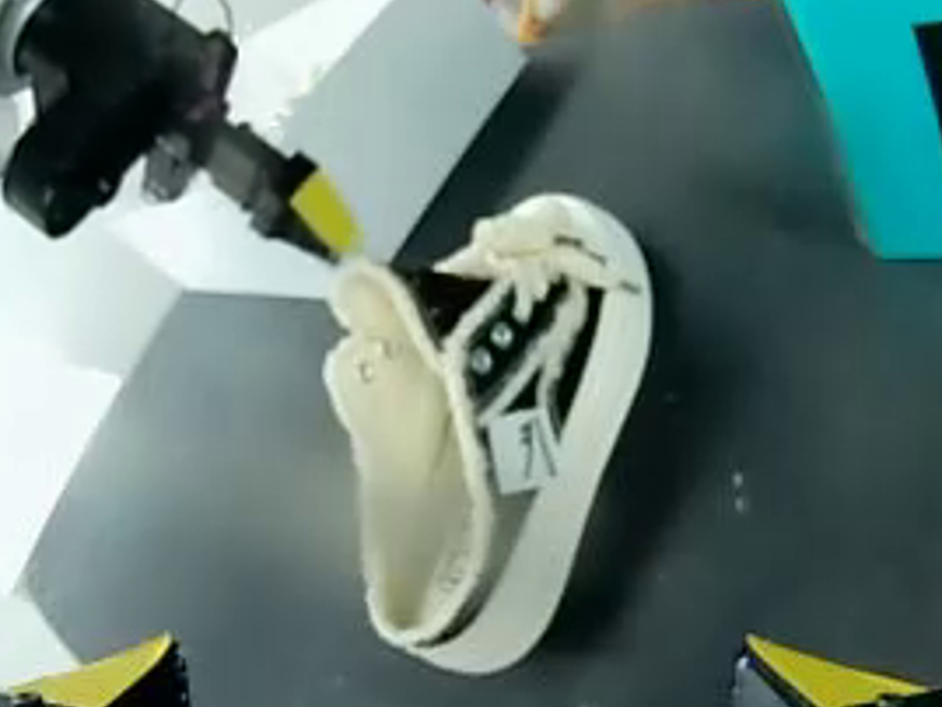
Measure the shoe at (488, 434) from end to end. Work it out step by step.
True span ≈ 21.0 cm
Endpoints: (488, 218), (488, 673)
Span in the image = 673 − 218 = 455 px
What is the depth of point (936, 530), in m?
0.235
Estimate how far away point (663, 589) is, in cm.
29.5
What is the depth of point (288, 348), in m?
0.602
